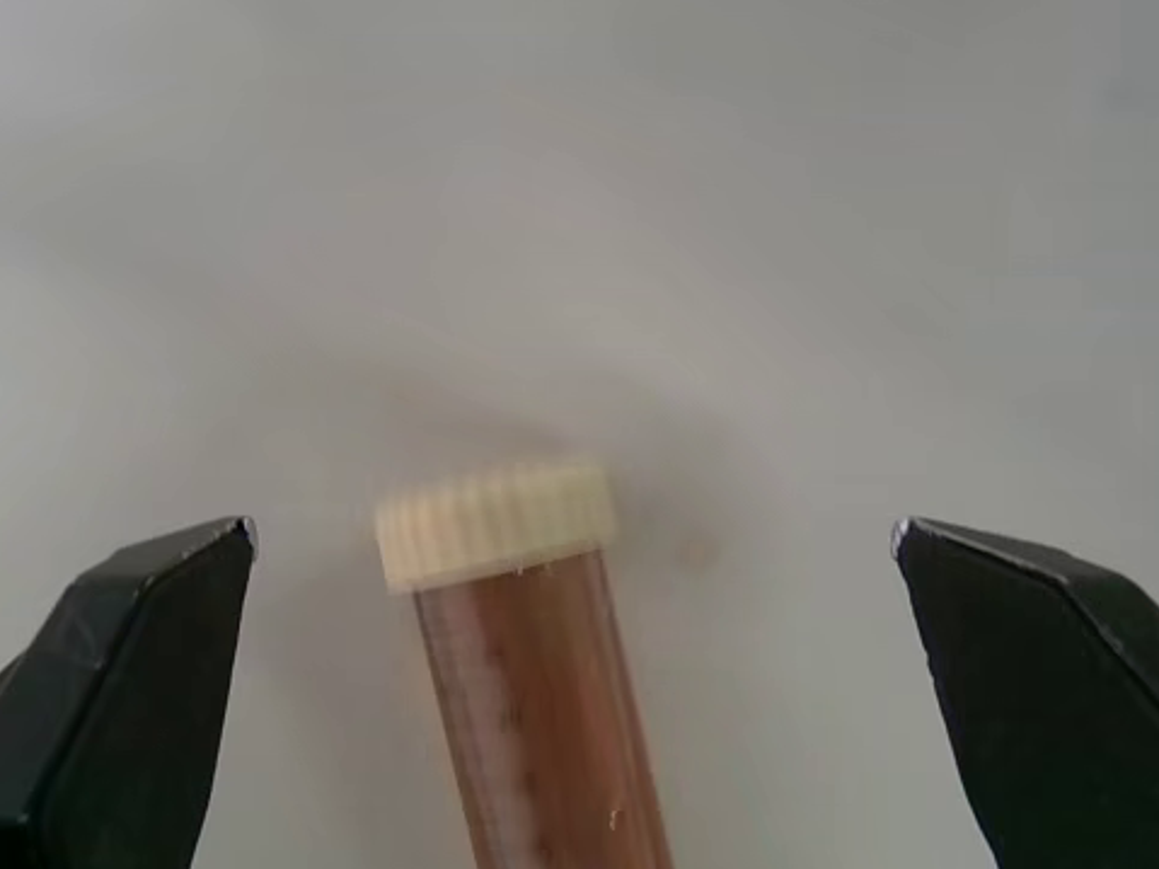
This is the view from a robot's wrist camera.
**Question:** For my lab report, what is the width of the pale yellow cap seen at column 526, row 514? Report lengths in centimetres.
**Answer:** 1.3

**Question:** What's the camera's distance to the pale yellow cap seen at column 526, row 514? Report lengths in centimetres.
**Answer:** 12.2

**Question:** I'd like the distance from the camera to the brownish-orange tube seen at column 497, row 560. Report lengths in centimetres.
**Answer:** 12.2

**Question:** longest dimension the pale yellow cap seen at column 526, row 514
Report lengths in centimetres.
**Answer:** 3.1

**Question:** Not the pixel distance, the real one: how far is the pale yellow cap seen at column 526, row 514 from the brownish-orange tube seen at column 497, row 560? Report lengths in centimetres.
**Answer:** 0.7

